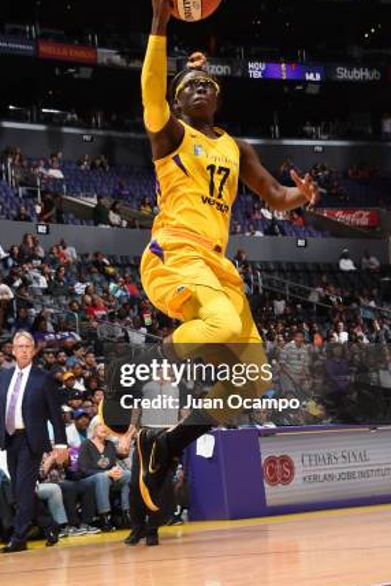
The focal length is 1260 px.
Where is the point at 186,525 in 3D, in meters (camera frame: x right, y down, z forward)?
(-0.11, 2.87, 15.66)

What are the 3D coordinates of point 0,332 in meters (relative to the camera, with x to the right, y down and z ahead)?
(-3.37, 0.69, 21.68)

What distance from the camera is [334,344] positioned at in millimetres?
19990

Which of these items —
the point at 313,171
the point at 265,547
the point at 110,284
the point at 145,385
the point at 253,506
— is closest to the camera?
the point at 145,385

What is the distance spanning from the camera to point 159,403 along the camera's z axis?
829cm

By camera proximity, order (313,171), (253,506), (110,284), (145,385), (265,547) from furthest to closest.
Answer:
(313,171) → (110,284) → (253,506) → (265,547) → (145,385)

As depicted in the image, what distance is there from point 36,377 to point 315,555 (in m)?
3.44

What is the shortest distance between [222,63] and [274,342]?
813 inches

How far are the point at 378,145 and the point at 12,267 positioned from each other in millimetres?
22159

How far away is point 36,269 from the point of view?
24470mm

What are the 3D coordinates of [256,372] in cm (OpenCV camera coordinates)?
(32, 41, 654)

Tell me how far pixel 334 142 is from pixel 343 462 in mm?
27004

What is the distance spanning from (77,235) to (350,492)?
13.9 metres

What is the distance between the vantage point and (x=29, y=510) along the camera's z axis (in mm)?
12835

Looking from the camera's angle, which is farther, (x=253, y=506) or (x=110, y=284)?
(x=110, y=284)

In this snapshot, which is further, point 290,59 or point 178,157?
point 290,59

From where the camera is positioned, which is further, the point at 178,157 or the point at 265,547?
the point at 265,547

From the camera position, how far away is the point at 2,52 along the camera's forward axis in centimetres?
3614

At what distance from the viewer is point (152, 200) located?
34908 mm

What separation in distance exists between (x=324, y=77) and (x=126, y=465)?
28.9 metres

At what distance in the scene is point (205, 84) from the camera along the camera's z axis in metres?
6.91

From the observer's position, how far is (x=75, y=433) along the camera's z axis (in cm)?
1569

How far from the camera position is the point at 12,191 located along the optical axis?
3154 centimetres
